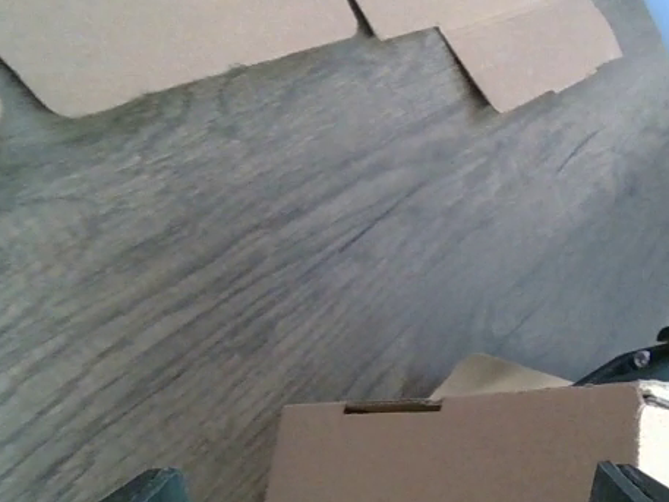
- How far into the scene is the spot at pixel column 384, row 223, counting from the camera in centimeters? Number only.
= 30.6
- How far into the scene is the spot at pixel column 413, row 308, counting from the camera in centimeters? Number only.
= 30.3
- How far into the scene is the spot at pixel column 643, row 51, counting from the camera in centimeters? Number only.
= 49.2
